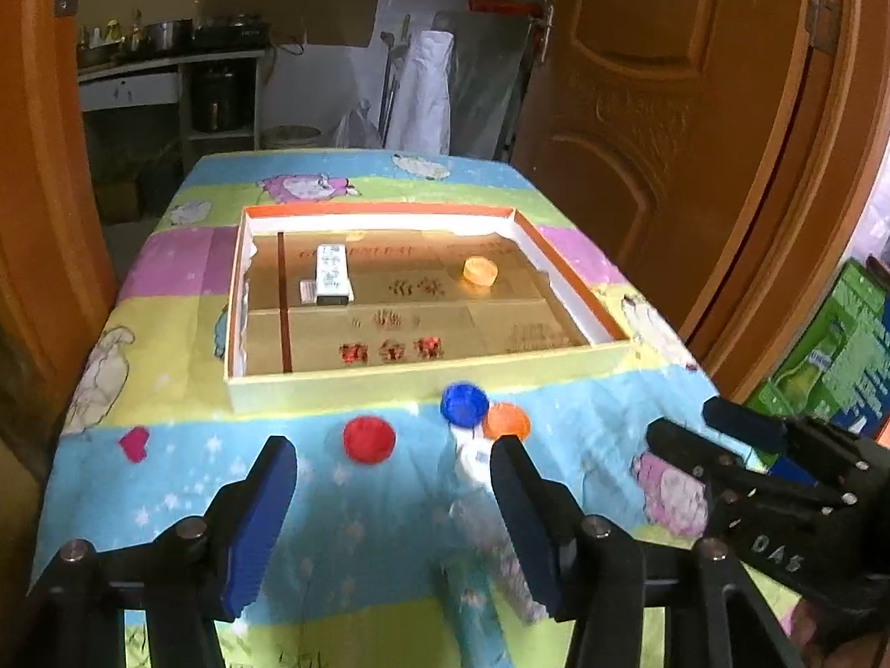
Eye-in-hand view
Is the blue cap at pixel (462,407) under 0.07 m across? Yes
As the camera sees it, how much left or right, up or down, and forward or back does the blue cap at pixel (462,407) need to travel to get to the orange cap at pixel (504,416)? 0.027 m to the right; 0.006 m down; 0.004 m back
